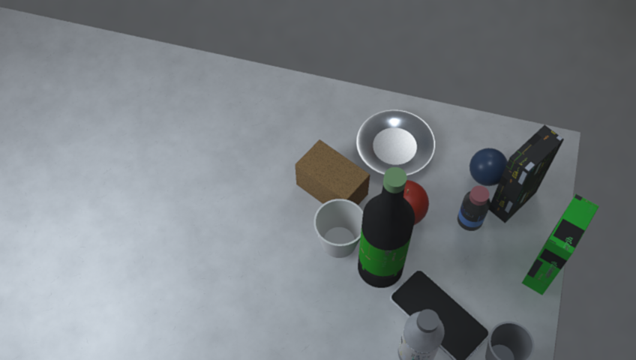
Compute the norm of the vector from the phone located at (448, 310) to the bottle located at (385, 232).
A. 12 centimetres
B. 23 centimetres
B
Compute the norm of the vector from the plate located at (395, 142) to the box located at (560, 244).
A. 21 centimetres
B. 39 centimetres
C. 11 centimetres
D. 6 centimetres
B
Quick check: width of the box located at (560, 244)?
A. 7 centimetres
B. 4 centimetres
B
